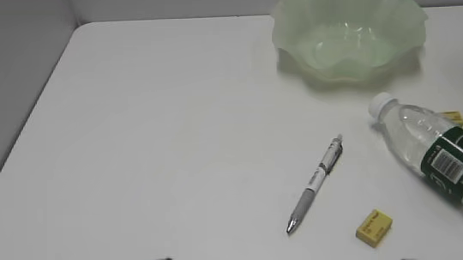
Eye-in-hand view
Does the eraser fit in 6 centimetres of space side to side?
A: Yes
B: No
A: Yes
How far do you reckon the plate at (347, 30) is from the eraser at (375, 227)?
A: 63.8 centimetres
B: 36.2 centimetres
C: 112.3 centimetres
B: 36.2 centimetres
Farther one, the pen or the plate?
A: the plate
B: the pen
A: the plate
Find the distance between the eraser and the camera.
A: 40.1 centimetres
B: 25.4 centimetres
A: 40.1 centimetres
